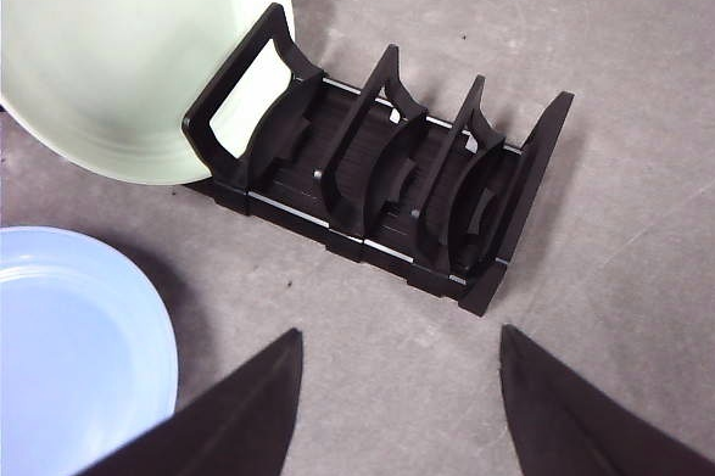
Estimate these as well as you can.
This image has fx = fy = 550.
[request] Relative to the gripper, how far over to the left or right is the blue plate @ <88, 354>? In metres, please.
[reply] left: 0.176 metres
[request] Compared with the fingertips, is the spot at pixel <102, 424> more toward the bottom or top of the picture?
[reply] bottom
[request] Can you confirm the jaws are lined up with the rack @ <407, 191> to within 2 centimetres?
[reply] no
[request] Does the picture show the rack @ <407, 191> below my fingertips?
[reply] no
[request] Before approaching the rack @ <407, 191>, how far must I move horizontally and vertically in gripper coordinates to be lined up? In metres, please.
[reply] right: 0.005 metres; down: 0.045 metres
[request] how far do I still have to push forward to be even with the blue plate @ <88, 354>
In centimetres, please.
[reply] 15.7 centimetres
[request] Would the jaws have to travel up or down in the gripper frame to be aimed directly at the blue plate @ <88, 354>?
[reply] down
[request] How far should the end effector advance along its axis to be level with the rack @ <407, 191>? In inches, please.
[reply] 9.3 inches
